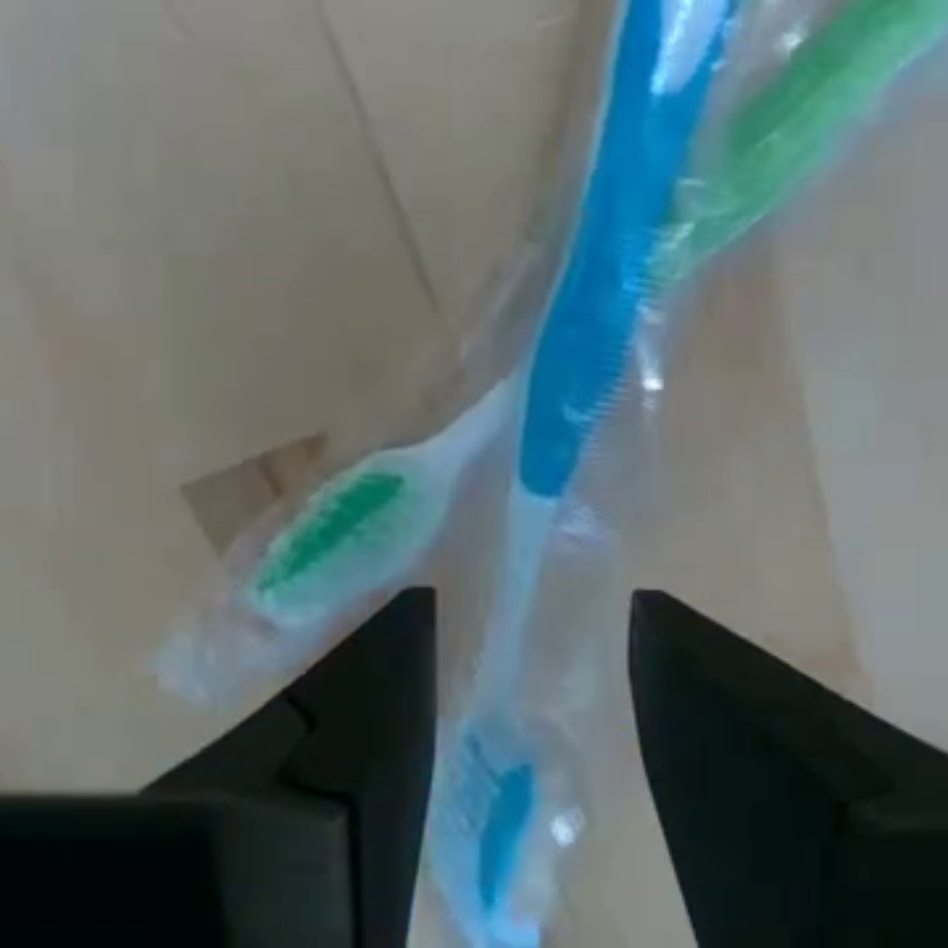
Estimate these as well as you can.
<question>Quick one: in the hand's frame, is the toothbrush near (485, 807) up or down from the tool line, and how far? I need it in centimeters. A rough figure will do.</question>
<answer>You'd move 5 cm down.</answer>
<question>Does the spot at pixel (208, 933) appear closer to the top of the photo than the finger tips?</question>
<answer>No.</answer>
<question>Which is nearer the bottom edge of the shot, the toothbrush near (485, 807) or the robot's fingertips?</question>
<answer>The toothbrush near (485, 807) is closer to the bottom edge than the robot's fingertips.</answer>
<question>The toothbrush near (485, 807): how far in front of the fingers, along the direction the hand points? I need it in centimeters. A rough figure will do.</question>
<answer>I'd say 2 cm.</answer>
